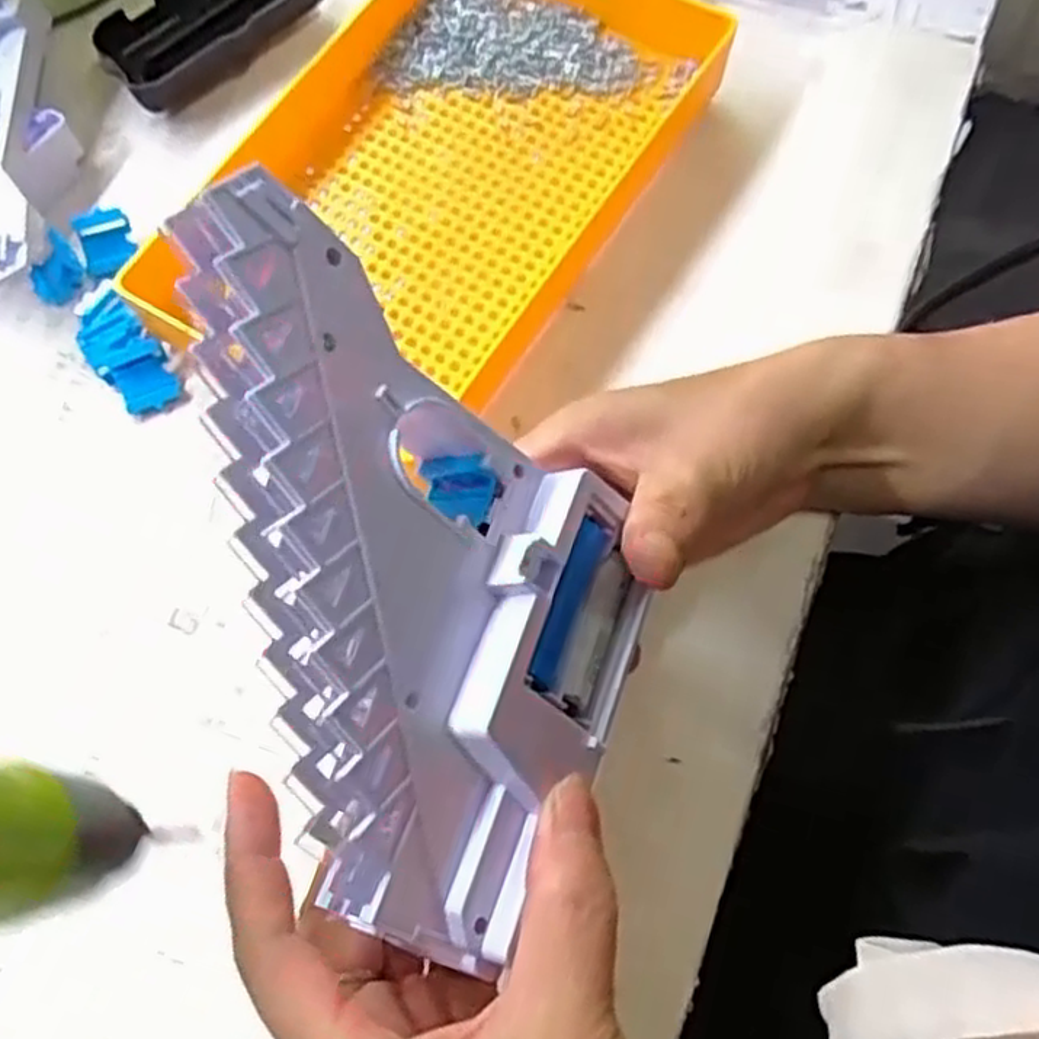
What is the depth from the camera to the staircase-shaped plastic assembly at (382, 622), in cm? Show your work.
Edges: (266, 170), (462, 974)
Real size across the line of sight ≈ 22.7 cm
Apparent size = √((462 − 266)² + (974 − 170)²) = 828 px
Focal length ≈ 950 px
Depth = focal length × real size / apparent size = 950 × 22.7 / 828 = 26.0 cm
